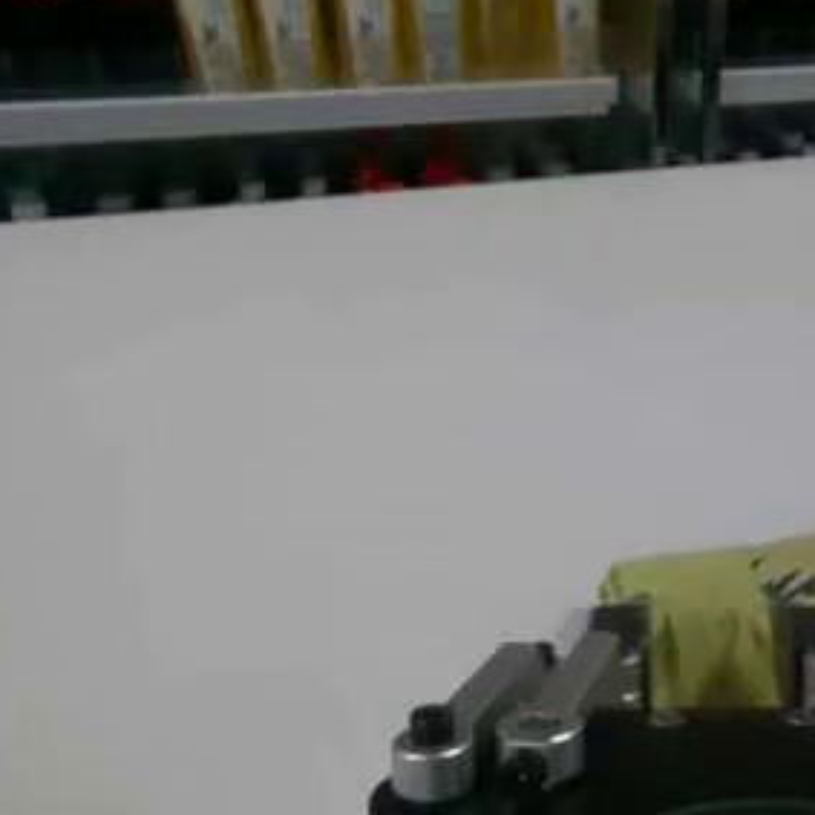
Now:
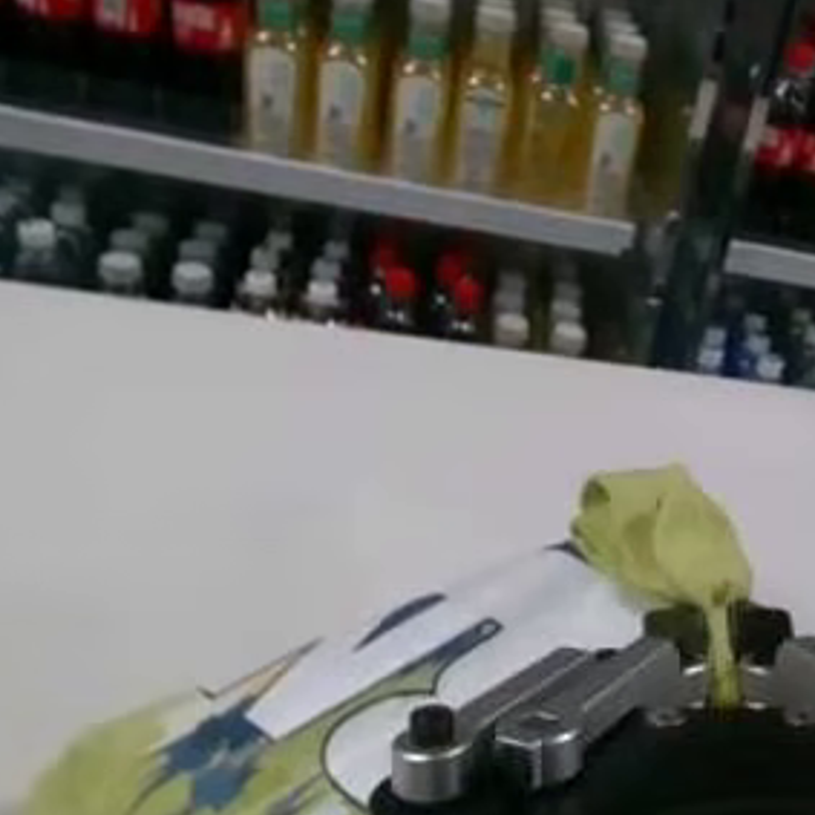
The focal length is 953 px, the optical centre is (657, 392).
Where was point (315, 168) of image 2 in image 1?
[276, 95]
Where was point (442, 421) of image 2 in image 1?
[553, 249]
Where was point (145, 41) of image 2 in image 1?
out of view
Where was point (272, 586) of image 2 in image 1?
[475, 413]
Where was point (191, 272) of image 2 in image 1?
hidden
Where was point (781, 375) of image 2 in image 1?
hidden
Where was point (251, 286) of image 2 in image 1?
hidden
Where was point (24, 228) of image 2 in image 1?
out of view
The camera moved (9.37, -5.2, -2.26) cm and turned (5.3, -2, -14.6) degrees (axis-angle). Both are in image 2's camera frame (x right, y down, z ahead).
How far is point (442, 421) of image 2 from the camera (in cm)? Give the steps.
Same point in image 1: (553, 249)
Lens distortion: small
Corrected for the turn = (553, 249) rotated by (-5.3, 2, 14.6) degrees = (615, 320)
Parallax in x = 615 - 442 = 173 px
Pixels from centre = 615 - 657 = -42 px
Depth = (focal length * move right - pixels from centre * move ahead) / parallax = (953 * 9.37 - (-42) * (-2.26)) / 173 = (8929.61 - 94.92) / 173 = 8834.69 / 173 = 51.1 cm
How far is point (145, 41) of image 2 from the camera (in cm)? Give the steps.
Same point in image 1: out of view, so can't triangulate
Estimated depth ~ 92.8 cm
